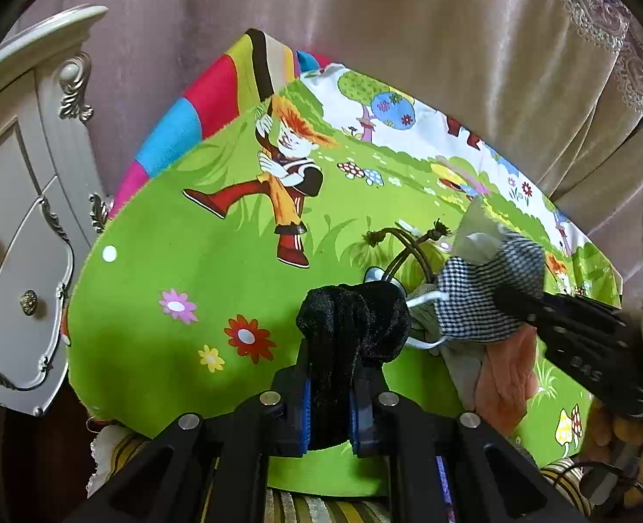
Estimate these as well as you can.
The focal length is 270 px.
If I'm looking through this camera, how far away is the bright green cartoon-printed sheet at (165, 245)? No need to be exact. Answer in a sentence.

I'd say 154 mm.

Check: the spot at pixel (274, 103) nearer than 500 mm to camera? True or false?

True.

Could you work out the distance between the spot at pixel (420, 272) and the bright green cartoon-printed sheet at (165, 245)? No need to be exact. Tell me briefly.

226 mm

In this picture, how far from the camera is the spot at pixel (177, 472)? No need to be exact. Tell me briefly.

About 42 mm.

